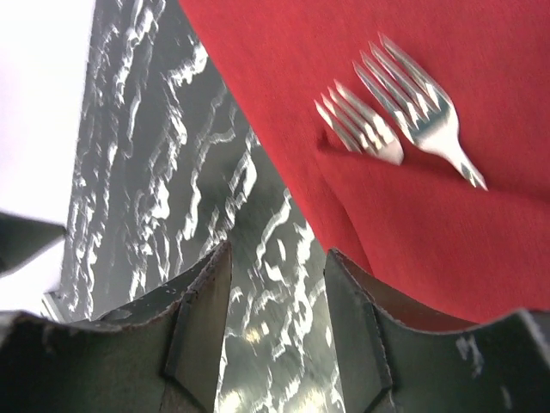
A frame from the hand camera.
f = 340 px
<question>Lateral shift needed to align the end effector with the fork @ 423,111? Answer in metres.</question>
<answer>0.081 metres to the right</answer>
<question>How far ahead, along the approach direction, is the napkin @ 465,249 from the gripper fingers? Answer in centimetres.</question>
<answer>1.3 centimetres</answer>
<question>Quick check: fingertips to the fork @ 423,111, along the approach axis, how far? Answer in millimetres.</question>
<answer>76 millimetres</answer>
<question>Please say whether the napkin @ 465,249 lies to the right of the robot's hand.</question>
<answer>yes</answer>
